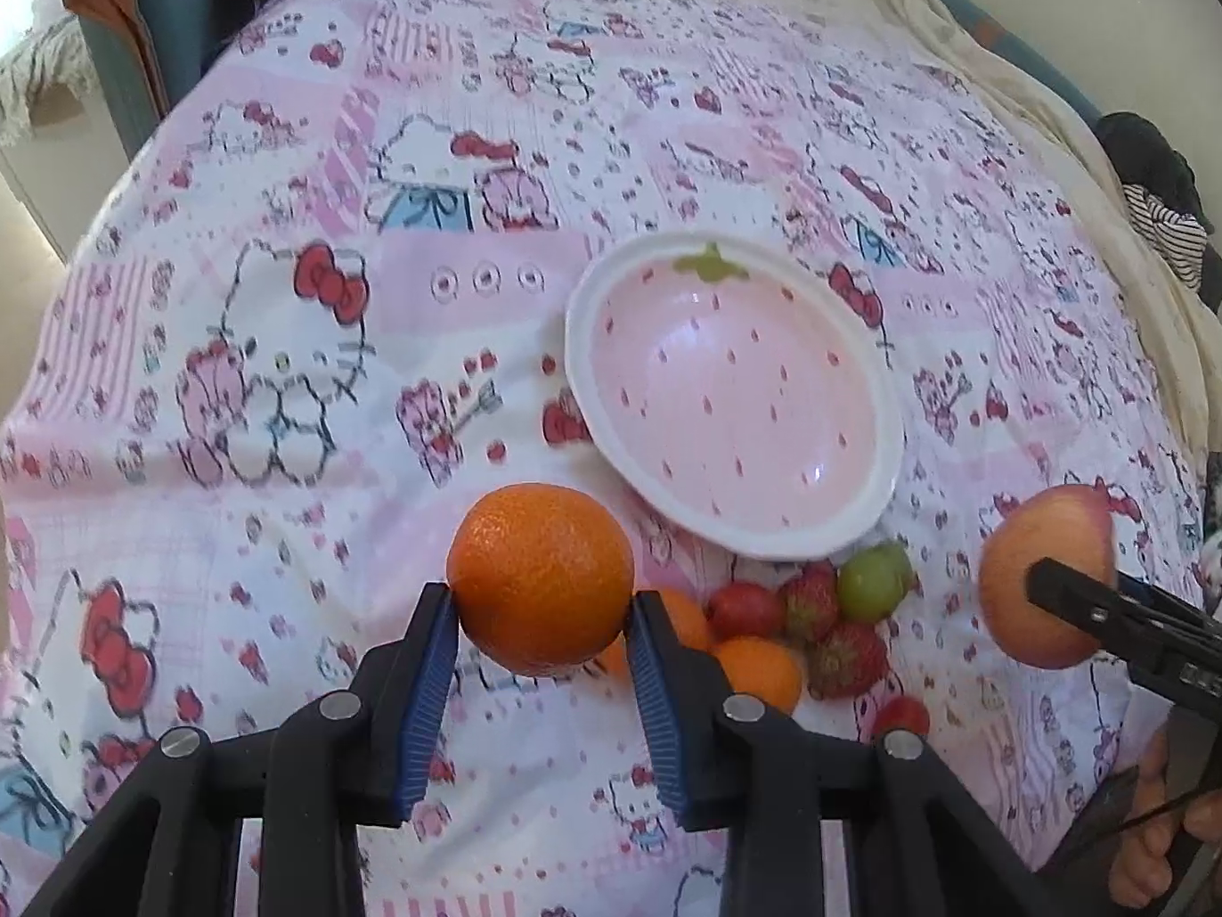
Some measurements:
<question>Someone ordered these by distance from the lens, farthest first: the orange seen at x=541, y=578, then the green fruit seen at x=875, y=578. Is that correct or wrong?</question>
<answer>wrong</answer>
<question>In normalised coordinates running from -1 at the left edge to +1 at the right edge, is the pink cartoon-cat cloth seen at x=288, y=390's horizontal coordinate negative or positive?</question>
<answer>negative</answer>
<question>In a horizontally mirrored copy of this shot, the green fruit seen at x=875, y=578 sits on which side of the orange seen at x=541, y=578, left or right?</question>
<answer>left</answer>
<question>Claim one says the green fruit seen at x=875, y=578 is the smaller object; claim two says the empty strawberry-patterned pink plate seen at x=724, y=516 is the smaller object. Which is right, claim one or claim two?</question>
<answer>claim one</answer>
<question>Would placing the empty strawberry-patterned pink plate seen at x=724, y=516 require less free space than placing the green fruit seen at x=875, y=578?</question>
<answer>no</answer>
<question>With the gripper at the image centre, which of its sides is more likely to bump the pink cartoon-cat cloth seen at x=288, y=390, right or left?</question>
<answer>left</answer>
